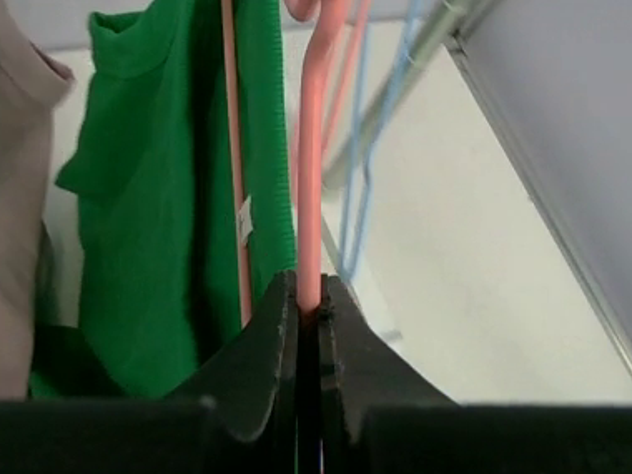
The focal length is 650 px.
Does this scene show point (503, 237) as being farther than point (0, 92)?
Yes

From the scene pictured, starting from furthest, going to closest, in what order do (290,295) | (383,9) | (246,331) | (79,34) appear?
(383,9), (79,34), (290,295), (246,331)

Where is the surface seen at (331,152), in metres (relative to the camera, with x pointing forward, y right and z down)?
(0.763, 0.019, -0.100)

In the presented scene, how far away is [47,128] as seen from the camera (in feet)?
1.609

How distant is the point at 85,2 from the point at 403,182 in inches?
15.81

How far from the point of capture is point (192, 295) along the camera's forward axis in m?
0.228

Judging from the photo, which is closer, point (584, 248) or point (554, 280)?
point (554, 280)

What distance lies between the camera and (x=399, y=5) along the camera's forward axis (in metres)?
0.862

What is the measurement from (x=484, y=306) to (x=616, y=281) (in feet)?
0.766

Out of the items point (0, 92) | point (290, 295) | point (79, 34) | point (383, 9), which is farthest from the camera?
point (383, 9)

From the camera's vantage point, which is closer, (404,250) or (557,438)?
(557,438)

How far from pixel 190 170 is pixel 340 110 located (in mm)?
591

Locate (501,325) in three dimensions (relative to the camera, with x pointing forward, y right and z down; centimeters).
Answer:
(74.2, 21.1, 10.0)

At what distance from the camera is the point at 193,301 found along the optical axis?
228 mm

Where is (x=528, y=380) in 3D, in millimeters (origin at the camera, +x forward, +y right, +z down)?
(723, 235, 159)

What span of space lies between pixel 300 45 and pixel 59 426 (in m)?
0.813

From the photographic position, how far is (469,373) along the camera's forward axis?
699 millimetres

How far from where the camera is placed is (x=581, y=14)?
31.54 inches

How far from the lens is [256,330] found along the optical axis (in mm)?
107

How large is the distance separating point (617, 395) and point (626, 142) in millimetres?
306

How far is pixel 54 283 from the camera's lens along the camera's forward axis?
580mm

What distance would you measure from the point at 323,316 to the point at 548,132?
85.8cm

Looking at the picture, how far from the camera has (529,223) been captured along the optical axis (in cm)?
82.5
